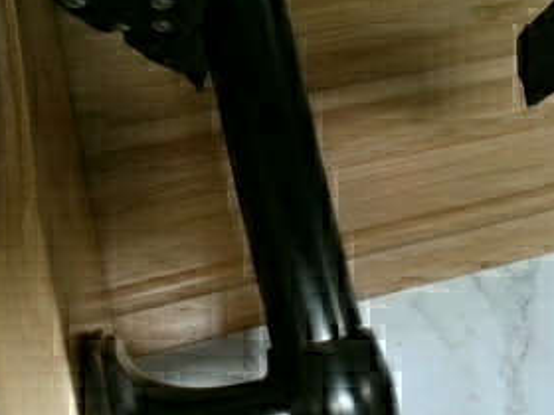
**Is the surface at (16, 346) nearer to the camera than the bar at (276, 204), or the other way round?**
That would be the surface at (16, 346).

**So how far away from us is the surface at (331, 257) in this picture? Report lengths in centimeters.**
13.0 cm, roughly.

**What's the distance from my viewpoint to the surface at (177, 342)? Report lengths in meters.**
0.202 m or so.

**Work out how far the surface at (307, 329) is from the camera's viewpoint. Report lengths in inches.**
About 5.0 in from the camera.

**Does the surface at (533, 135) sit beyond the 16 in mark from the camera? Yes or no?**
No

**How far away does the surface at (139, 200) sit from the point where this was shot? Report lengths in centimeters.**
Somewhere near 20.3 cm.

